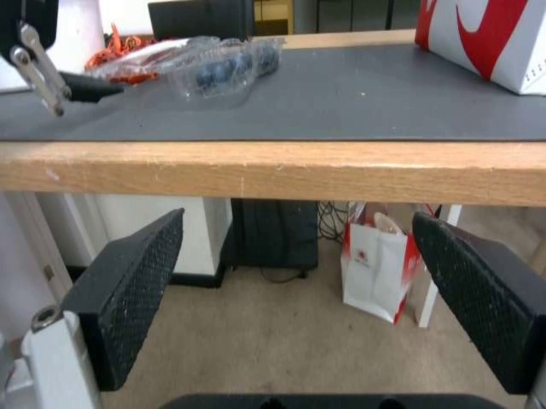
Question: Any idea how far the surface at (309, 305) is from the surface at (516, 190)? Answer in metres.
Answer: Looks like 0.993m.

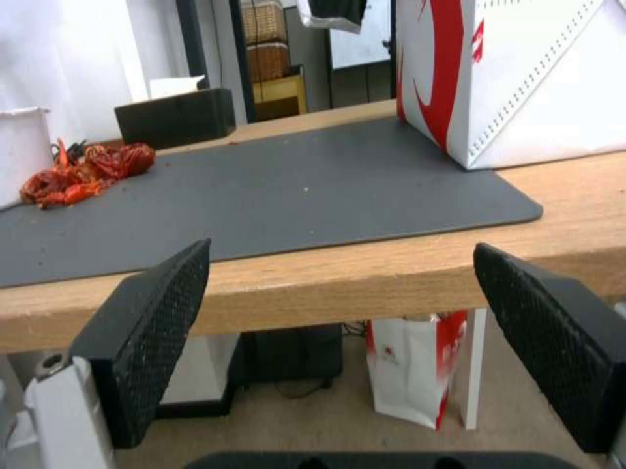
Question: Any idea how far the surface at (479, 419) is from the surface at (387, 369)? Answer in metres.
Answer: Looks like 0.312m.

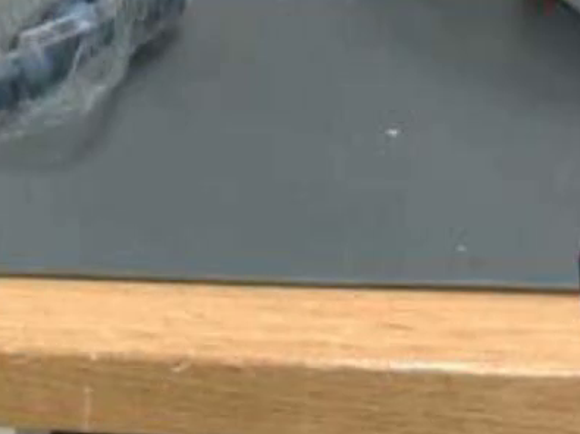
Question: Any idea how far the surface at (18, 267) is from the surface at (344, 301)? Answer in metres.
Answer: Looks like 0.107m.

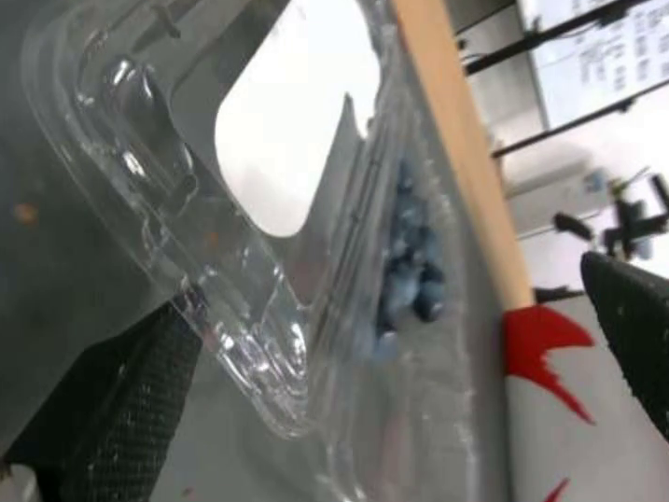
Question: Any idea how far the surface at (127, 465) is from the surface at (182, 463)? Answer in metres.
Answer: Looks like 0.051m.

